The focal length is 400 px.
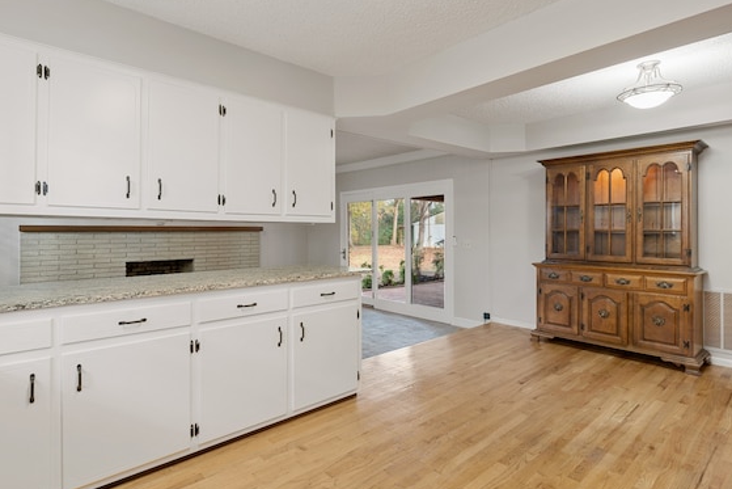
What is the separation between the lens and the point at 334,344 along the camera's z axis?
9.75ft

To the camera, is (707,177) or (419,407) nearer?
(419,407)

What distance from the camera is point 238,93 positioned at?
8.84ft

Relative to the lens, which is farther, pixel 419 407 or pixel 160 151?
pixel 419 407

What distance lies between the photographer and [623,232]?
14.0 ft

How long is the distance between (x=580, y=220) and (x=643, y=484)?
2.94m

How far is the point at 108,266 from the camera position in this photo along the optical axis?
17.2 feet

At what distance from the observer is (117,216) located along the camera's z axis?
224 centimetres

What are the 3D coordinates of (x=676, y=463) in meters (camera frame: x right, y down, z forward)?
(1.72, 1.21, 2.35)

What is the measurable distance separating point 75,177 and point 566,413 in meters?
3.46

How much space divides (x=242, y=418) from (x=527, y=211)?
13.9ft

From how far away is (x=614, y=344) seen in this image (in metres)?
4.19

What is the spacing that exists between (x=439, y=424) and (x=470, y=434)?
8.6 inches

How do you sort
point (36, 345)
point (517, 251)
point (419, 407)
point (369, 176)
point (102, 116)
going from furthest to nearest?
point (369, 176) > point (517, 251) > point (419, 407) > point (102, 116) > point (36, 345)

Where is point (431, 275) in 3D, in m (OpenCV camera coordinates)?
(1.01, 0.48, 6.34)

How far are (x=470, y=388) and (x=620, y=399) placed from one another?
1102 mm

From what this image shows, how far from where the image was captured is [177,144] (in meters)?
2.41

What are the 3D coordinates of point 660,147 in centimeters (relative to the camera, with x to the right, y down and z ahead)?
(280, -93, 390)

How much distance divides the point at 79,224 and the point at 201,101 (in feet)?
11.8

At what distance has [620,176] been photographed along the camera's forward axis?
13.9 ft

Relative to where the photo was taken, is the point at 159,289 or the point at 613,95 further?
the point at 613,95

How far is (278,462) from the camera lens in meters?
2.28

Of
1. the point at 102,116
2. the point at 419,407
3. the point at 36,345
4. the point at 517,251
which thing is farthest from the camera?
the point at 517,251
